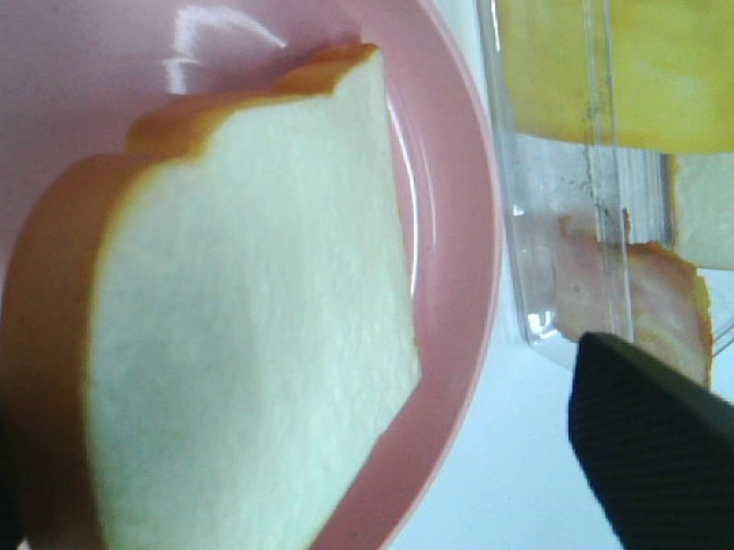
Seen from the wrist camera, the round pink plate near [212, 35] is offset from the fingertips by 2.7 cm left.
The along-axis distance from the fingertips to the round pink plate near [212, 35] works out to 8.4 cm.
